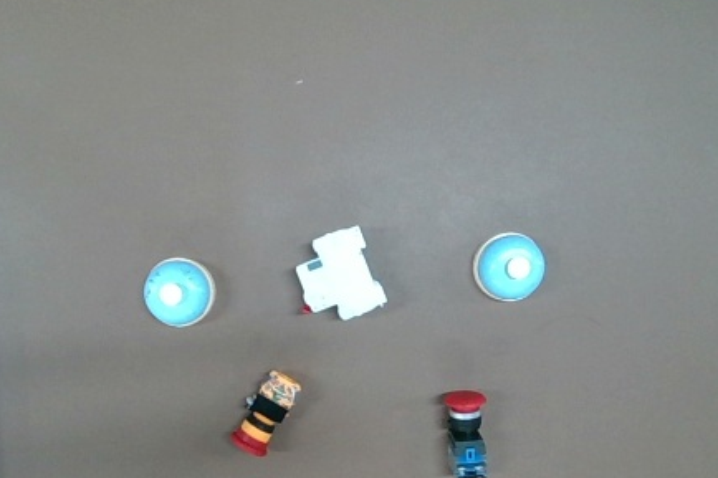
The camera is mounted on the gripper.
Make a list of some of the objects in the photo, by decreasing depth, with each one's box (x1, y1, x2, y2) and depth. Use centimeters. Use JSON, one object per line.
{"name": "small toy figurine", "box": [232, 370, 301, 456], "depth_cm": 58.9}
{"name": "white plastic toy", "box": [296, 227, 387, 321], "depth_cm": 57.2}
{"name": "blue round cup", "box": [144, 258, 215, 327], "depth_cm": 56.7}

